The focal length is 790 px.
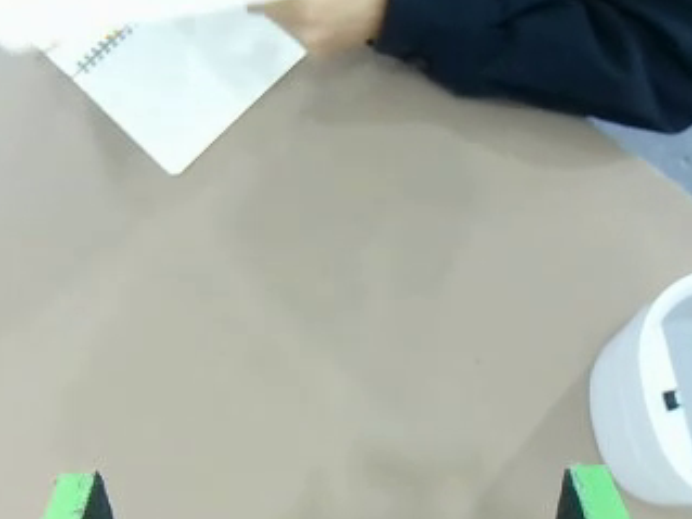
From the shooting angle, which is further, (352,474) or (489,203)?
(489,203)

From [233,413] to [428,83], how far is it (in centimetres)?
29.4

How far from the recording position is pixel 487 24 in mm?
537

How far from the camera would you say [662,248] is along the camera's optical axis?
55.5cm

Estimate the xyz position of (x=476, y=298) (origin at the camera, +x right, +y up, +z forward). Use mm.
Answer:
(92, -28, 554)

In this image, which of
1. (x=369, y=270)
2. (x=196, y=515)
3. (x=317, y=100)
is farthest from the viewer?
(x=317, y=100)

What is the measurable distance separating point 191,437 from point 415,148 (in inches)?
10.62

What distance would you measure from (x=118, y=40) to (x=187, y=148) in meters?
0.13

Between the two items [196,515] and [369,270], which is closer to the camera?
[196,515]

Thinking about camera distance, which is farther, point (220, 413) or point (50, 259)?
point (50, 259)

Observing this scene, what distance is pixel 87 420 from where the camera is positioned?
55.0 cm

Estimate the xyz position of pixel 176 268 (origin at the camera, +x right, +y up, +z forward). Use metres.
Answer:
(-0.127, -0.006, 0.580)

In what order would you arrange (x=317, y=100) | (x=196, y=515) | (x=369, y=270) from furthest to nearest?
(x=317, y=100) > (x=369, y=270) > (x=196, y=515)

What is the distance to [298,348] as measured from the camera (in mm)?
553

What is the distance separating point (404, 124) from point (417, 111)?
1.5 cm

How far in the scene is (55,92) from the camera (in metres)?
0.64

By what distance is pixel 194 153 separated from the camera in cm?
60.8

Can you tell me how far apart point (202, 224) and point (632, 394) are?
0.33 meters

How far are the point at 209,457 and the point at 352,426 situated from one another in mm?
103

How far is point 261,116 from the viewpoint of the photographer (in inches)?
24.13

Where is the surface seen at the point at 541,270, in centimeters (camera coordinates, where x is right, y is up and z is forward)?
(14.1, -0.7, 55.7)

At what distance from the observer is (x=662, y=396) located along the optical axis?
0.40 m

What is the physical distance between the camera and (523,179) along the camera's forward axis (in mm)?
579
